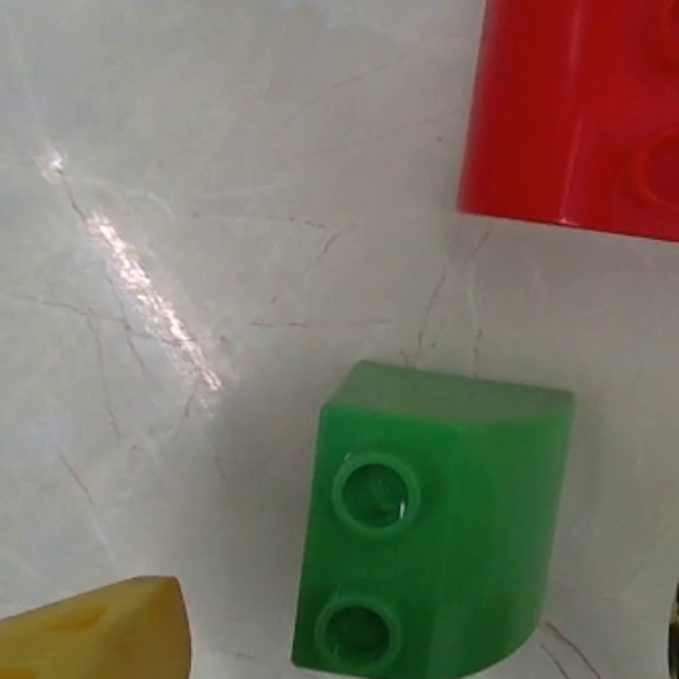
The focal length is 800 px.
Scanning the picture right to left like Arabic text, which would you reach first, the red lego near (671,100) or the green lego near (440,468)?
Answer: the red lego
In standard image coordinates, where y grows downward, which of the red lego near (671,100) or the green lego near (440,468) has the larger y value?
Answer: the green lego
